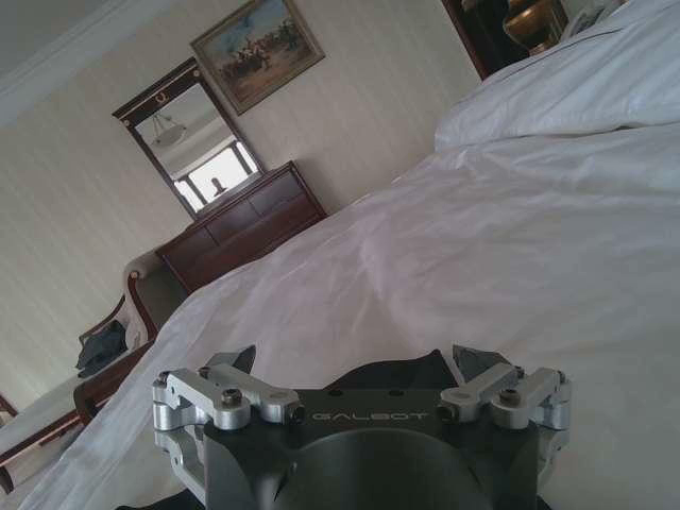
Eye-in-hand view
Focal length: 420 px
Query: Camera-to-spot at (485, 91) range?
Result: 1.11 metres
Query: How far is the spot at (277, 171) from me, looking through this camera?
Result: 2.84 metres
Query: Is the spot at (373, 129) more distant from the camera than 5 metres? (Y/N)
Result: N
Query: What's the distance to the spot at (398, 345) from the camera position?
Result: 0.41 metres
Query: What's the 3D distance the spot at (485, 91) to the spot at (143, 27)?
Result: 2.91 metres
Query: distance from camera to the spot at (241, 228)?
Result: 2.91 metres
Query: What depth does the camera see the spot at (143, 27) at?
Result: 3.02 metres
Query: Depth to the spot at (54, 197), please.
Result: 3.25 metres
